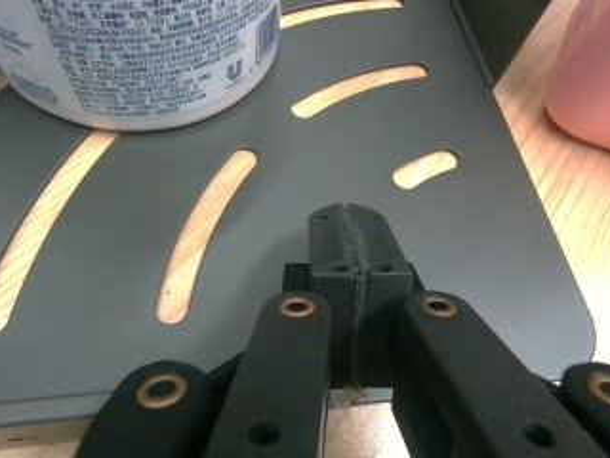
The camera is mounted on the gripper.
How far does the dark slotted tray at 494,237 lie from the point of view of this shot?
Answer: 0.123 meters.
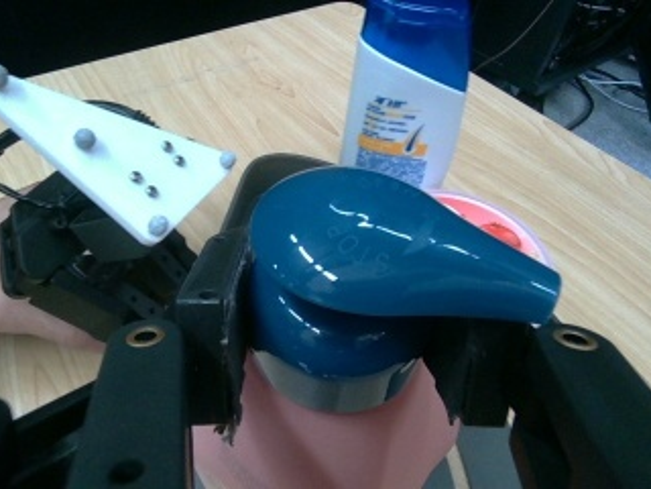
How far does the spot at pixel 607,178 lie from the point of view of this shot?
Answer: 0.395 meters.
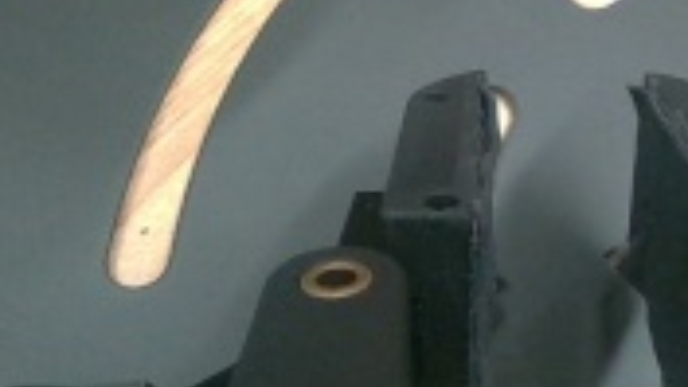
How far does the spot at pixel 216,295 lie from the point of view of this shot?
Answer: 0.115 meters.
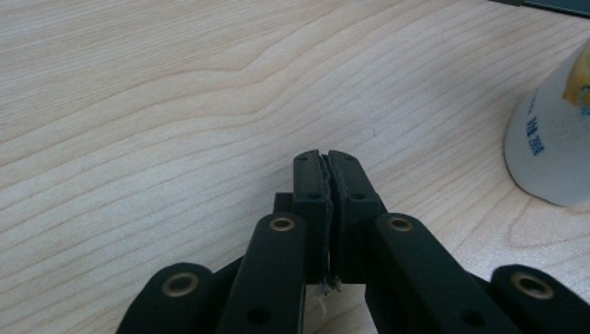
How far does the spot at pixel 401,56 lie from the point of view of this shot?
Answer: 0.142 meters.
